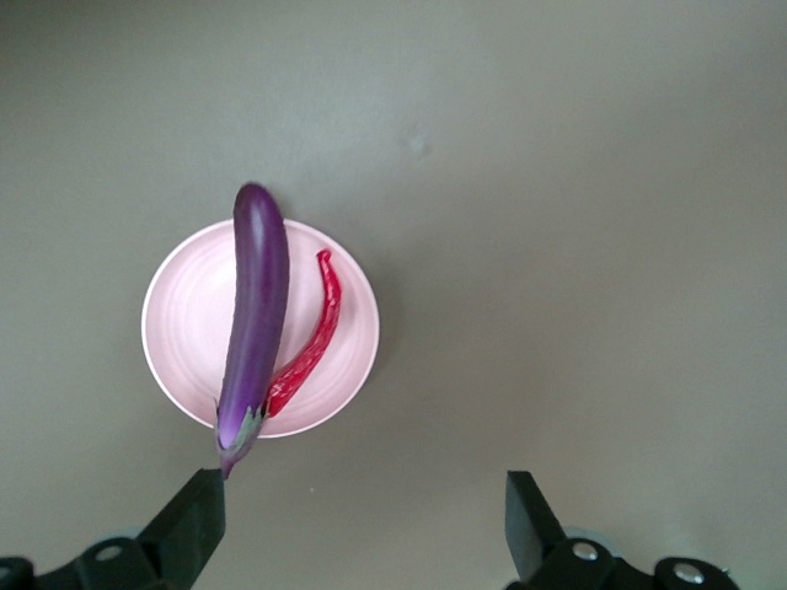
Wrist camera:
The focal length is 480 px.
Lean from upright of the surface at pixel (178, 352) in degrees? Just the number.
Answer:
64
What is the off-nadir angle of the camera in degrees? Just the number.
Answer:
15
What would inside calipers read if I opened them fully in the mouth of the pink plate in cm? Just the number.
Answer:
19.3
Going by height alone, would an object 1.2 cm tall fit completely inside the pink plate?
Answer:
Yes.
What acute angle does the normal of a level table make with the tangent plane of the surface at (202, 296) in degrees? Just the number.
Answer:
85
